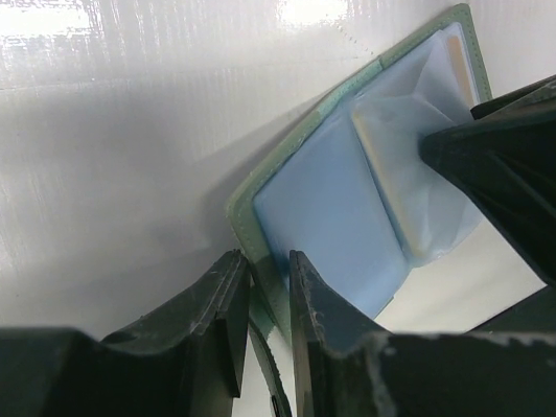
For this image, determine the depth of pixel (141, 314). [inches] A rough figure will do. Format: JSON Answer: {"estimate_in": 6}
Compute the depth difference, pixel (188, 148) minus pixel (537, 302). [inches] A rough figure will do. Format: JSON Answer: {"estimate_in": -6}
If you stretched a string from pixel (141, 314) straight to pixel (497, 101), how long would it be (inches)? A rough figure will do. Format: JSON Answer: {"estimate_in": 7}
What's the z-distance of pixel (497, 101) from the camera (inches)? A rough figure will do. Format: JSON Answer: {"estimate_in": 7}
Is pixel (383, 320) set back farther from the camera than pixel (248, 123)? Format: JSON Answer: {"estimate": true}
